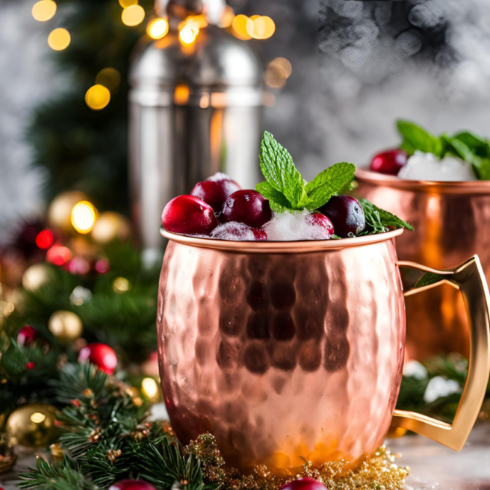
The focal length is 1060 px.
Question: What length does the mug rim at [280, 245] have?
Answer: Approx. 86 mm

Question: What's the spatial distance between the gold glitter garland at [329, 474] and the hammered copper mug at [299, 346]?
Answer: Approx. 53 mm

Question: What's the actual width across the gold ornament ball at [33, 426]?
Answer: Approx. 21 mm

Question: Report the depth value at the gold glitter garland at [329, 474].
Answer: Approx. 407 mm

Question: Need to know how long the hammered copper mug at [299, 346] is before moving on.
Answer: Approx. 125 mm

Question: Which is nearer to the camera, would you say: the gold ornament ball at [33, 426] or the mug rim at [280, 245]?
Answer: The mug rim

Question: Guess how far the mint sprig at [293, 182] is from the lens.
Answer: Approx. 410 mm

